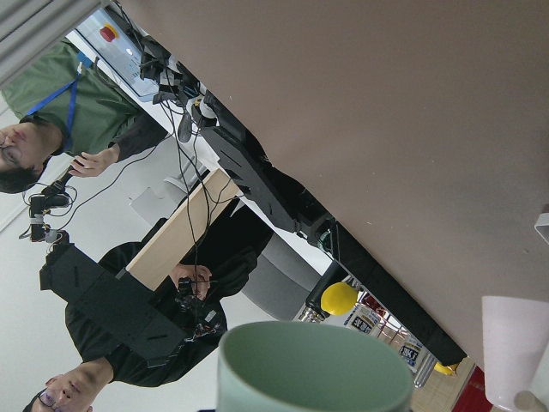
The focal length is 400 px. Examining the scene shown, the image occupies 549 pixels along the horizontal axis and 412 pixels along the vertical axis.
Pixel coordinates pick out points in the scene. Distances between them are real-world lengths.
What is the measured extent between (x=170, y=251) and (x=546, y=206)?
0.980m

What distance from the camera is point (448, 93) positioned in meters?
0.322

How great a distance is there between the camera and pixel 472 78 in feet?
0.973

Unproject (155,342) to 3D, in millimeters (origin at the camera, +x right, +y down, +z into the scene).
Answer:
(-332, 376, 1112)

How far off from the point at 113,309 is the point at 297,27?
95.5 cm

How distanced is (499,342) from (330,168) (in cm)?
29.8

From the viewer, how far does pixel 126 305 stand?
109.5 centimetres

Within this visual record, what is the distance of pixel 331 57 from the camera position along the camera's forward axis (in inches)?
14.69

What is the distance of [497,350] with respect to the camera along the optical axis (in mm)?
311

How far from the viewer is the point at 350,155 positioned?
486 millimetres

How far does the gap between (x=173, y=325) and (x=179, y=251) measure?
21.0 cm

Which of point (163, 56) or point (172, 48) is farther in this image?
point (163, 56)

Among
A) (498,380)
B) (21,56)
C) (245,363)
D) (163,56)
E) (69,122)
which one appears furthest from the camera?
(69,122)

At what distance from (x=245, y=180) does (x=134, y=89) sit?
20.45 inches

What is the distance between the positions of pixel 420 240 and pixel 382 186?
0.107m

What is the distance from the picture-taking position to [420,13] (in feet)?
0.922

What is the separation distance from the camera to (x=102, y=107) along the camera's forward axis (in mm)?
1410

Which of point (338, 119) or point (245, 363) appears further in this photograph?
point (338, 119)

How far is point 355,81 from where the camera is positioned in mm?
379

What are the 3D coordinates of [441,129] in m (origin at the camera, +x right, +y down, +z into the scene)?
(0.150, -0.070, 0.357)

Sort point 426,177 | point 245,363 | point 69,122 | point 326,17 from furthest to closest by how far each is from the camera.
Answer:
point 69,122 → point 426,177 → point 326,17 → point 245,363

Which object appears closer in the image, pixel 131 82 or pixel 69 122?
pixel 131 82

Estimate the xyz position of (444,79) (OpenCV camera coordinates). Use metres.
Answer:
(0.134, -0.101, 0.313)
